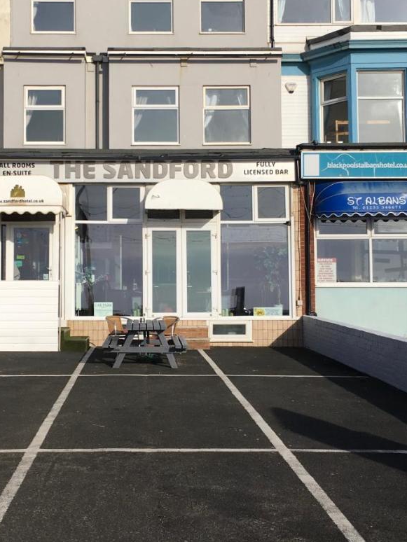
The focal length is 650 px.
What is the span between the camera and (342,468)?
6.28 metres

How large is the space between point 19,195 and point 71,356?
3.80 meters

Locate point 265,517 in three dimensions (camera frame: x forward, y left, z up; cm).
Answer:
(501, -46, -185)

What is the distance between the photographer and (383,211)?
15568 mm

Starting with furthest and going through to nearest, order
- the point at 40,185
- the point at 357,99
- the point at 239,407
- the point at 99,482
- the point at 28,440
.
1. the point at 357,99
2. the point at 40,185
3. the point at 239,407
4. the point at 28,440
5. the point at 99,482

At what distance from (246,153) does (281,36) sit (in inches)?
169

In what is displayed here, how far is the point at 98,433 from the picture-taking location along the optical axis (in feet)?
24.1

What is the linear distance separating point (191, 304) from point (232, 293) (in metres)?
1.04

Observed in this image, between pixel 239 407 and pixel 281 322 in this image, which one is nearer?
pixel 239 407

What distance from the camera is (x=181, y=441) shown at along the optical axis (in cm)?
711

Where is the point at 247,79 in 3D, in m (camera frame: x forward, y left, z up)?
(16.76, -1.14, 4.99)

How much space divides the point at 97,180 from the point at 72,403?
7.77 meters

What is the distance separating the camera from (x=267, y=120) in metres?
16.7

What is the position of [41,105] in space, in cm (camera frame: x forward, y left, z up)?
(1629, 419, 429)

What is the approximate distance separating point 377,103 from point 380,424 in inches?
441

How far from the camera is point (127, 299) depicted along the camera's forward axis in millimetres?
15763

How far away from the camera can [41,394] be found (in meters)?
9.52

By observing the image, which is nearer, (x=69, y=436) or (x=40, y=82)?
(x=69, y=436)

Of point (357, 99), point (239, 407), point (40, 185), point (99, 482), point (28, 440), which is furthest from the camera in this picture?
point (357, 99)

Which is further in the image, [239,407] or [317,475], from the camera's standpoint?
[239,407]

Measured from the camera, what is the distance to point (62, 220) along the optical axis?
15542 millimetres

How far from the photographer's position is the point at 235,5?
17.4 metres

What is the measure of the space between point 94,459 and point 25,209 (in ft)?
29.7
